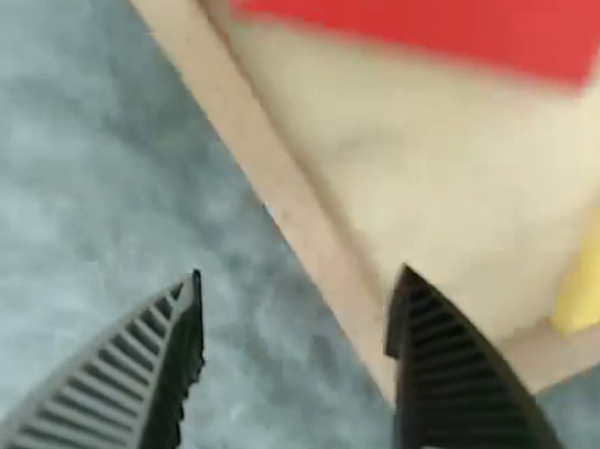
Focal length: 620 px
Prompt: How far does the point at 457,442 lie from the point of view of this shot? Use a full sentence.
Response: The distance from the camera to the point at 457,442 is 87 mm.

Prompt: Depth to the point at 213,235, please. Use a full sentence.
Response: The depth of the point at 213,235 is 136 mm.

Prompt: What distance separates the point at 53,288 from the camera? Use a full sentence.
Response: Measured from the camera, the point at 53,288 is 140 mm away.

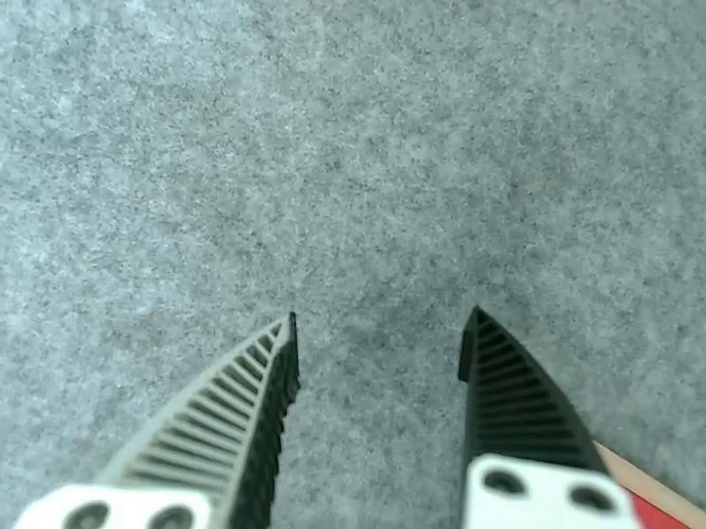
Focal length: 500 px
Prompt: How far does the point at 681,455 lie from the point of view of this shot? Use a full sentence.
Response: The distance from the camera to the point at 681,455 is 233 mm.

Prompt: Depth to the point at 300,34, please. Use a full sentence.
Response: The depth of the point at 300,34 is 198 mm.

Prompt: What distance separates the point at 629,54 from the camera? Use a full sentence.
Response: Measured from the camera, the point at 629,54 is 226 mm away.

